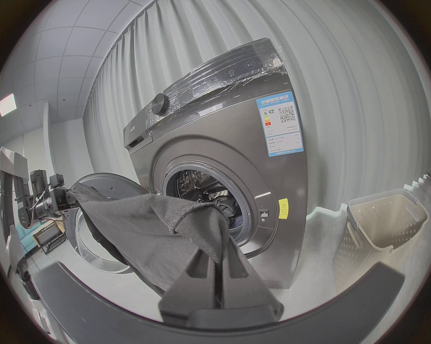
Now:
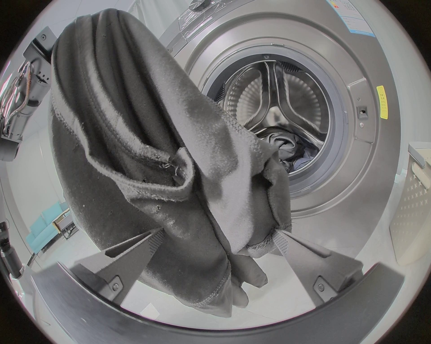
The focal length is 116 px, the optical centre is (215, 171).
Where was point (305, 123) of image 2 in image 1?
hidden
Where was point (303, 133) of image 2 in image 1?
hidden
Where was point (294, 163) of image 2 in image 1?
[234, 220]
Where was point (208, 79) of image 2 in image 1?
[167, 174]
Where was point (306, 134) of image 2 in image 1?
hidden
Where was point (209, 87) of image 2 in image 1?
[168, 179]
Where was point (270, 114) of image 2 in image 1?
hidden
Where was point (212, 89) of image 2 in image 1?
[170, 179]
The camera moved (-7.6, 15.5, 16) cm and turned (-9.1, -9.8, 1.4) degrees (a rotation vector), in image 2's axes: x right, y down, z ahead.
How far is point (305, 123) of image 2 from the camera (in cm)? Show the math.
Same point in image 1: hidden, so can't triangulate
Estimated depth: about 36.2 cm
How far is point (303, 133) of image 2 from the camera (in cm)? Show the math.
Same point in image 1: hidden, so can't triangulate
Estimated depth: about 38.2 cm
